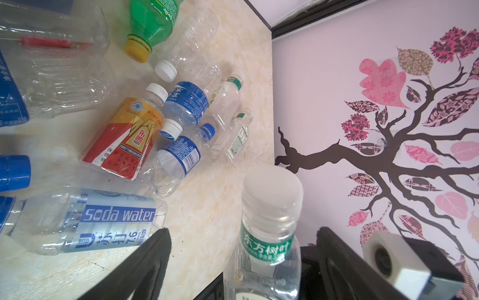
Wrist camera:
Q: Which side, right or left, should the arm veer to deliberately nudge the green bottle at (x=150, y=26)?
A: left
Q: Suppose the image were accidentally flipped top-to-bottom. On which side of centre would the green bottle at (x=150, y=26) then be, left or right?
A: left
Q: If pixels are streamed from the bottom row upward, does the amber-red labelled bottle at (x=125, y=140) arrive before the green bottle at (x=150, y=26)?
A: yes
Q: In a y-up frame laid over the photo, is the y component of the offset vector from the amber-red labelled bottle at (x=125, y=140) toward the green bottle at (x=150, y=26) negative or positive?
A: positive
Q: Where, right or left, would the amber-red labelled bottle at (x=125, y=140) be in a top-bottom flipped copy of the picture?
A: left
